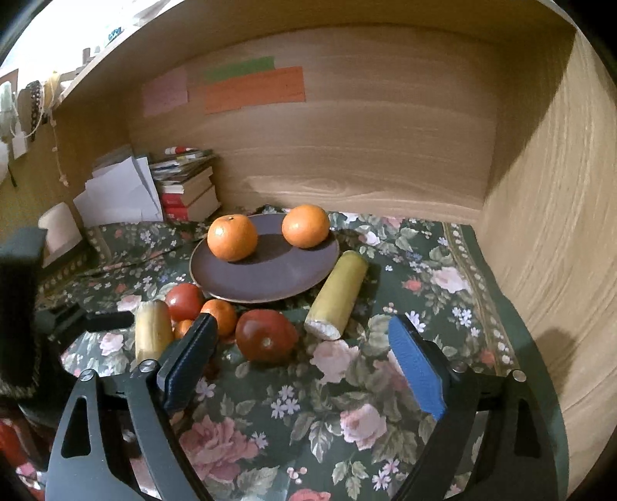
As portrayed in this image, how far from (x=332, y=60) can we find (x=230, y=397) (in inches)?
17.03

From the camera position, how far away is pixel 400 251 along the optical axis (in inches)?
12.93

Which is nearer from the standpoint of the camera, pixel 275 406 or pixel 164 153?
pixel 275 406

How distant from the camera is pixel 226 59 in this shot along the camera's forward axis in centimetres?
29.4

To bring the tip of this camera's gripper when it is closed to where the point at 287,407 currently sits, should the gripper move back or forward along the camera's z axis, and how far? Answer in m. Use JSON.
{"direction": "forward", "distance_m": 0.024}

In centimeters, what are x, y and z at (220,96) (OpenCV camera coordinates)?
(-14.6, -28.8, 34.2)

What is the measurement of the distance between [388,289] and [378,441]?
16.9 centimetres

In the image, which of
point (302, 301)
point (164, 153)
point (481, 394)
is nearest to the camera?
point (481, 394)

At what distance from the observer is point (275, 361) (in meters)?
0.180

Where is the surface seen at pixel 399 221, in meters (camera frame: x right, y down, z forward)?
(0.159, -0.056, 0.363)

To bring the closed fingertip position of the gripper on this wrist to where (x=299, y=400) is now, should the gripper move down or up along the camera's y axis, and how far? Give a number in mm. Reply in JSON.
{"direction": "down", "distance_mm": 74}

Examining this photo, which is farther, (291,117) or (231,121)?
(231,121)

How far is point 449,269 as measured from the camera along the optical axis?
0.901ft

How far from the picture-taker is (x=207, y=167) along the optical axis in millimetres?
415

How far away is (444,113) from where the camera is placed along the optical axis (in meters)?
0.263

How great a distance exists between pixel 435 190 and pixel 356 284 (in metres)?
0.239

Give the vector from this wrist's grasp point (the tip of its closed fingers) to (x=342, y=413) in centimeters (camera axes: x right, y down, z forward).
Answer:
(2.9, 7.8, 1.5)

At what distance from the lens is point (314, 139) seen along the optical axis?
0.356m

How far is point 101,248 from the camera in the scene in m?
0.348

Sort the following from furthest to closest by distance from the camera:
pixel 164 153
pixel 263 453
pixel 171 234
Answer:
pixel 164 153, pixel 171 234, pixel 263 453

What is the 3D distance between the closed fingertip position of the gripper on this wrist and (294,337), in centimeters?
6.9

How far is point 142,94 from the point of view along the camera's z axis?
0.356m

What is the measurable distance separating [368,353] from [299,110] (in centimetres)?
35.4

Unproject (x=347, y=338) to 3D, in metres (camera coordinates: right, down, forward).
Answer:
(0.043, 0.077, 0.212)

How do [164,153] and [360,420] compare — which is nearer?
[360,420]

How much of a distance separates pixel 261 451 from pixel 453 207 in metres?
0.424

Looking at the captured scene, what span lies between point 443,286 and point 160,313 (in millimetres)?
299
